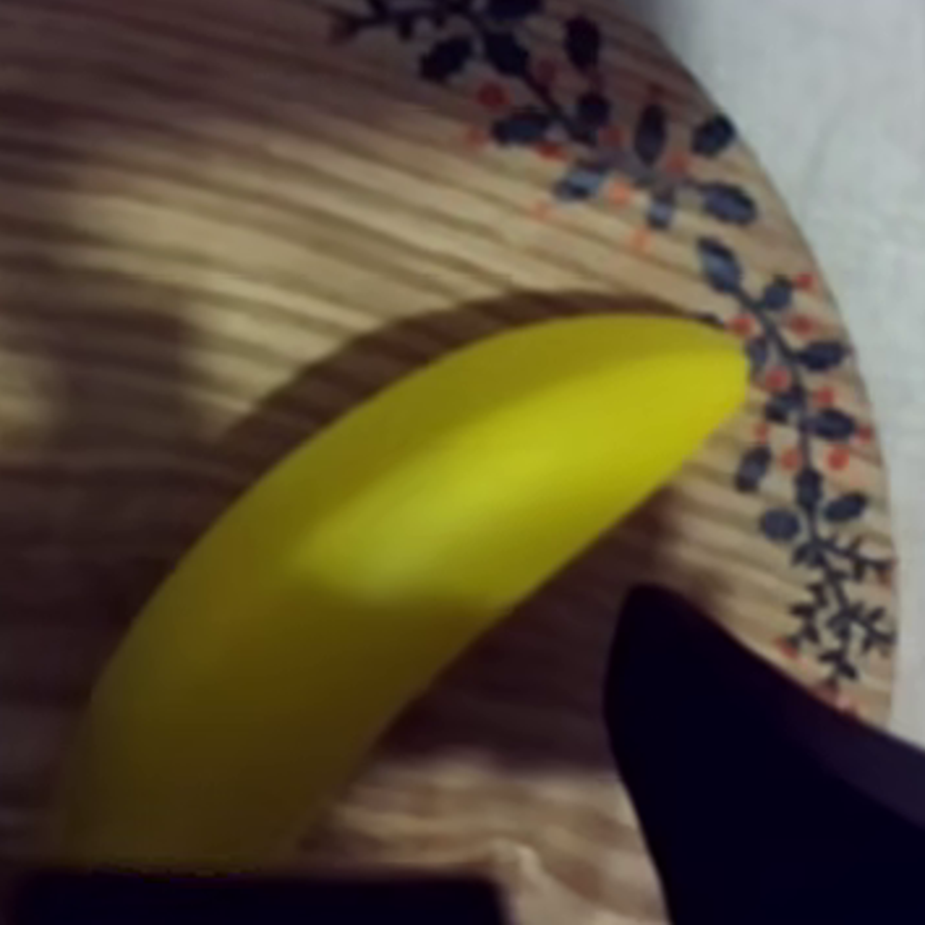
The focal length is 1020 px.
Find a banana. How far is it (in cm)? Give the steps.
Location: (432, 508)
Opposite edges: (270, 473), (451, 657)
Span in pixels = sqrt((451 - 270)^2 + (657 - 473)^2) = 258 px
True span: about 2.9 cm
Depth = focal length * true span / span in pixels = 1020 * 2.9 / 258 = 11.5 cm
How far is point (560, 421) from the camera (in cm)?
11.0
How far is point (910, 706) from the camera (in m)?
0.165
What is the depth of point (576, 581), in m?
0.144
